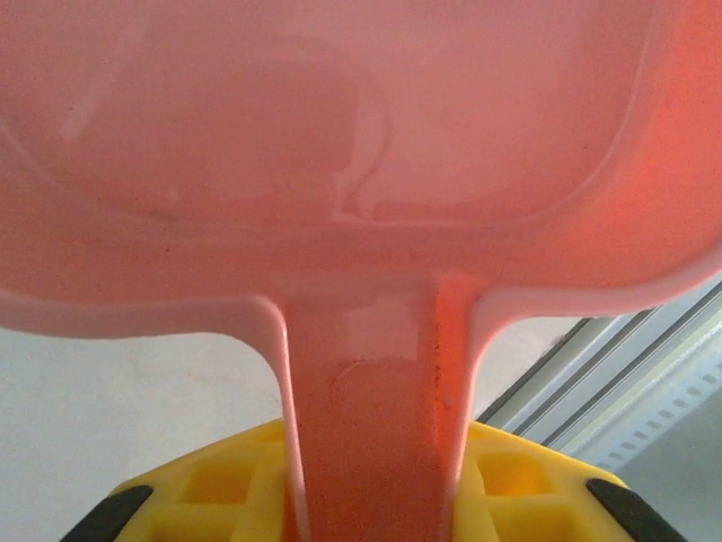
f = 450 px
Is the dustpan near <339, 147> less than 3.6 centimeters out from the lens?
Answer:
No.
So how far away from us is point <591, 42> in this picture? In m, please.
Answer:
0.08 meters.
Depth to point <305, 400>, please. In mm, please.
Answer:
62 millimeters.
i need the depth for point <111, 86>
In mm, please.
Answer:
78 millimeters.
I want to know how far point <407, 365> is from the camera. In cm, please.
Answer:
6 centimeters.
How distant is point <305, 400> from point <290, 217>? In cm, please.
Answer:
4 centimeters.
